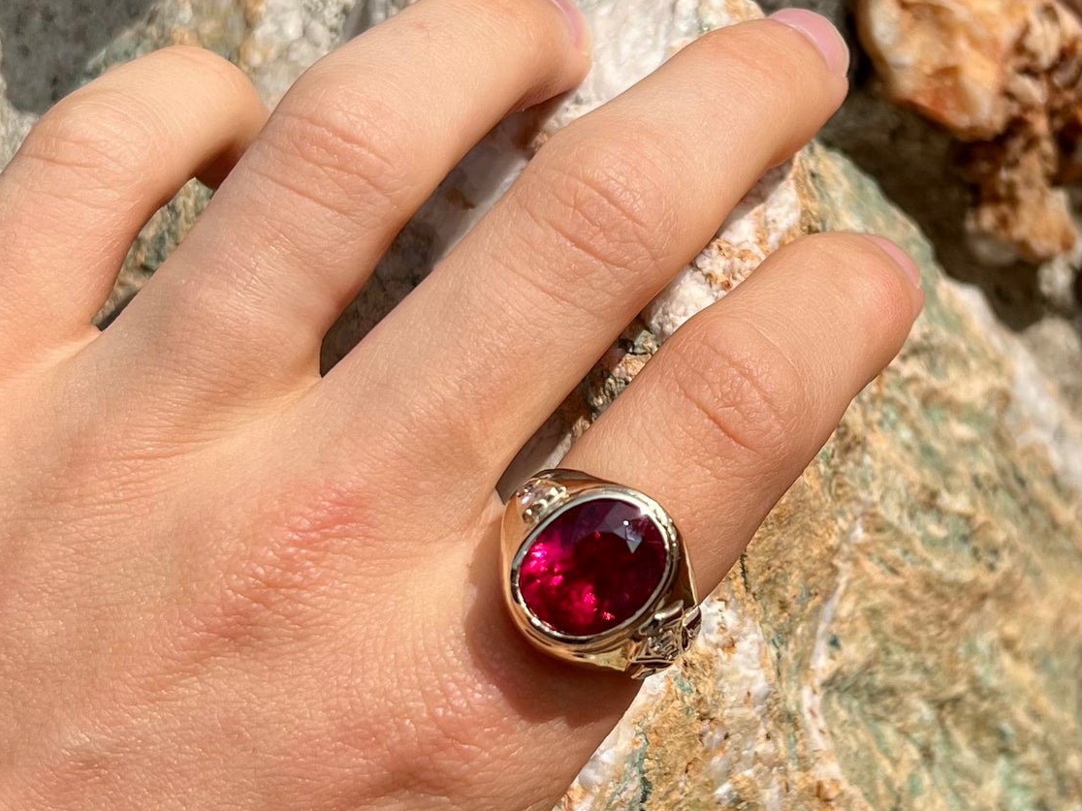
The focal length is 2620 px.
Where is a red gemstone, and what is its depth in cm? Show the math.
Location: (593, 567)
Edge pixels: (527, 610), (655, 523)
Size in the image = sqrt((655 - 527)^2 + (610 - 523)^2) = 155 px
True size: about 1.5 cm
Depth = focal length * true size / size in the image = 2620 * 1.5 / 155 = 25.4 cm
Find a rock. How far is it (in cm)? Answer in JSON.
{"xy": [1033, 110], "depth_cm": 31.2}
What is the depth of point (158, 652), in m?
0.26
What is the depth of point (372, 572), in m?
0.26
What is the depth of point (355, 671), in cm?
26.2
